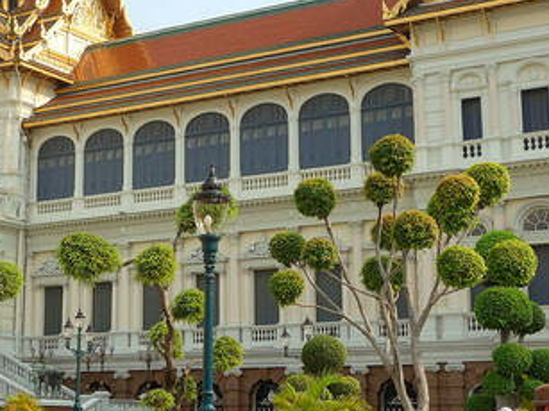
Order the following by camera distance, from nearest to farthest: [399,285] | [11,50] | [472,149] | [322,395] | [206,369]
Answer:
[206,369], [322,395], [399,285], [472,149], [11,50]

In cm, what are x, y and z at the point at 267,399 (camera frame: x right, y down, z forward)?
(-22, 533, 3290)

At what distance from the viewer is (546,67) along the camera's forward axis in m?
31.9

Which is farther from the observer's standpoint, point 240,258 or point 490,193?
point 240,258

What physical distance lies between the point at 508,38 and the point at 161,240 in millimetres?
11923

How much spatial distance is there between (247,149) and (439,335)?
8.95m

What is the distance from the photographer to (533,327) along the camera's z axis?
25972 mm

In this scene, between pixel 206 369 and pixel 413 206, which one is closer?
pixel 206 369

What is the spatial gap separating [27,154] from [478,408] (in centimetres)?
2038

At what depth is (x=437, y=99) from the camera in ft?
108

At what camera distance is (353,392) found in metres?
24.8

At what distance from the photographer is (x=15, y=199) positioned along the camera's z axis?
38.7 meters

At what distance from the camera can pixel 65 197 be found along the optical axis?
128 ft

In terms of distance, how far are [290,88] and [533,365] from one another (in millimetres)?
13357

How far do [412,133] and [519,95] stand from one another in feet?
10.4

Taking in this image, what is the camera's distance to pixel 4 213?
38.1 m

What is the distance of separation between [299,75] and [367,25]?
118 inches

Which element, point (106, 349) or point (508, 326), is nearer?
point (508, 326)

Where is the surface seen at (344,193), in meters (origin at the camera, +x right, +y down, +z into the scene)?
(1.96, -0.34, 34.15)

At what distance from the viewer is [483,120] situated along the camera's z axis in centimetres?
3240

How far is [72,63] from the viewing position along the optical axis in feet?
138

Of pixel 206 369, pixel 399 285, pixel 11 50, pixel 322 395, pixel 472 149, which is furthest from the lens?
pixel 11 50

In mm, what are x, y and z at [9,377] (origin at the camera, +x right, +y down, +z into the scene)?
(-7716, 5045, 34185)
